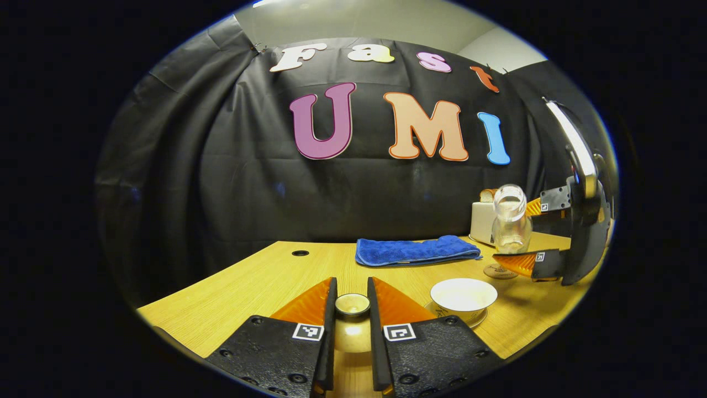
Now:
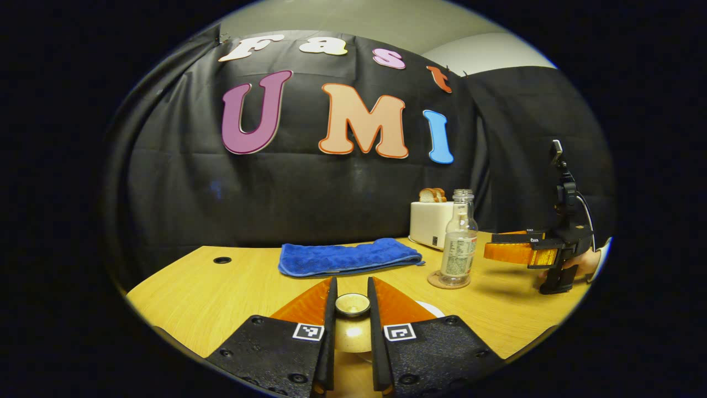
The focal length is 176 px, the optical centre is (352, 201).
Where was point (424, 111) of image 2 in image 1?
[478, 114]
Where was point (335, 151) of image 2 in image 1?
[404, 156]
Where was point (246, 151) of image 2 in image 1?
[322, 156]
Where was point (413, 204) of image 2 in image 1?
[474, 204]
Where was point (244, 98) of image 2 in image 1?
[313, 108]
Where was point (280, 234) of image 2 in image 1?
[354, 230]
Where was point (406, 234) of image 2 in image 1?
[467, 232]
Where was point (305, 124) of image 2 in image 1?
[373, 131]
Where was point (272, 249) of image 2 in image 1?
[346, 244]
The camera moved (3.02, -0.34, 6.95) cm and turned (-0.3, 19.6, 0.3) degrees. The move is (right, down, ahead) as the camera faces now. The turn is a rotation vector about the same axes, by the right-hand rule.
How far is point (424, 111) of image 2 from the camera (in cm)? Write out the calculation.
Match in image 1: (478, 114)
Lens distortion: too large to triangulate
Estimated depth ≈ 67.2 cm
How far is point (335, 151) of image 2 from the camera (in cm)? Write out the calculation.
Match in image 1: (404, 156)
Lens distortion: too large to triangulate
Estimated depth ≈ 57.2 cm
